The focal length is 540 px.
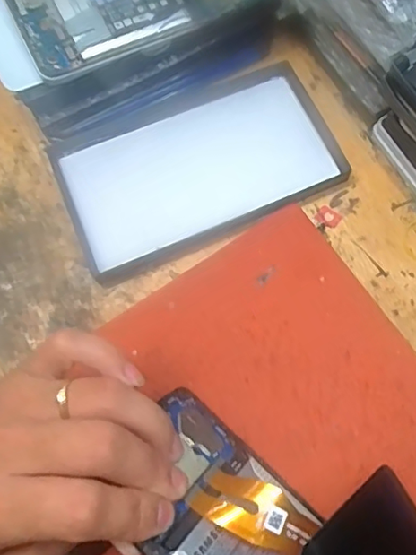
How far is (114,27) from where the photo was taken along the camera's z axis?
1.076 feet

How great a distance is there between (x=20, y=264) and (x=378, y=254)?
221 millimetres

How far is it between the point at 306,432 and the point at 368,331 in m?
0.068

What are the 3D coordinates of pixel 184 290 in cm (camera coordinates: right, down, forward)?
(-1.3, 0.7, 32.6)

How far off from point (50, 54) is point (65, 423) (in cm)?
21.5

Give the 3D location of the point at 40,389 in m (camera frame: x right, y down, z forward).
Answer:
(-0.073, 0.049, 0.258)

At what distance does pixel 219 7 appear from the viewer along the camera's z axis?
335 millimetres

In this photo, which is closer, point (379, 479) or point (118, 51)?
point (379, 479)

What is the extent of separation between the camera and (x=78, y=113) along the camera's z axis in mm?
354

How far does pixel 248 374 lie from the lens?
0.313 metres

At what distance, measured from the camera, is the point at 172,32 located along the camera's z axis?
0.336 meters

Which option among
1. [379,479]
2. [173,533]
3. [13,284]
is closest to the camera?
[173,533]

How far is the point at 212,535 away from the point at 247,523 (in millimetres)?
17

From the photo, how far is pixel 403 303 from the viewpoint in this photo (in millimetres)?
323

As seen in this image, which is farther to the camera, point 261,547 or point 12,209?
point 12,209

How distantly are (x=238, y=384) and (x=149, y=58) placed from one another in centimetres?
21.2

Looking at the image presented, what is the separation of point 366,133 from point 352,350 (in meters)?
0.151

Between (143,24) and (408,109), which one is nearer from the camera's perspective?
(408,109)

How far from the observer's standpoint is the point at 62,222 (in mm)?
352

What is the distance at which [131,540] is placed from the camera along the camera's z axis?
237mm

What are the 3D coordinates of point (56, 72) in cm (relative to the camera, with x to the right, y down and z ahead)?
(-9.0, -12.4, 32.7)

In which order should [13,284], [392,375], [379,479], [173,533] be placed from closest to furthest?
[173,533]
[379,479]
[392,375]
[13,284]

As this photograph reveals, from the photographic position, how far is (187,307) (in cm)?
32.3
